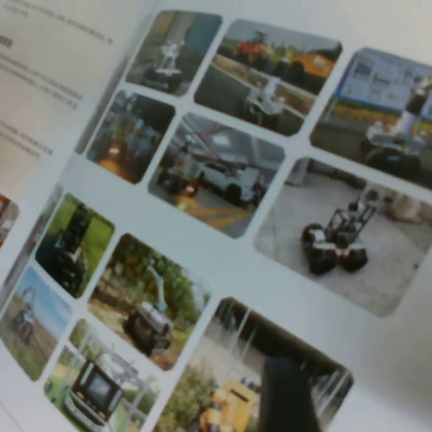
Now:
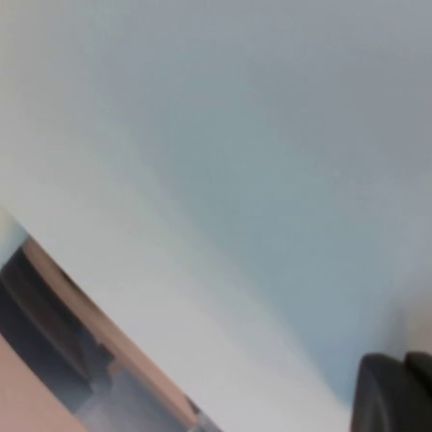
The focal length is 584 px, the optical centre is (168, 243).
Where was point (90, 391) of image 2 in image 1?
out of view
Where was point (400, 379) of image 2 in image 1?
on the gripper
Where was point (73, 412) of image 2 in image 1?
out of view
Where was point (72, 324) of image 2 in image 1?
out of view
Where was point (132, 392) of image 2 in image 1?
out of view
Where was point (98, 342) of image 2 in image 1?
out of view
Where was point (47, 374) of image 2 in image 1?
out of view
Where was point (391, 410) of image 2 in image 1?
on the gripper
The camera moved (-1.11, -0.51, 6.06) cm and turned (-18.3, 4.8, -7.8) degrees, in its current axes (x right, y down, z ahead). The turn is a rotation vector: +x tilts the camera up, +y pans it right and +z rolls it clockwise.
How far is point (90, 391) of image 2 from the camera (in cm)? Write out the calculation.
In image 1: out of view, so can't triangulate
Estimated depth ≈ 16.8 cm
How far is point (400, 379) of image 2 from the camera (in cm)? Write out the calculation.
In image 1: it moves with the camera, so can't triangulate
Estimated depth ≈ 10.4 cm
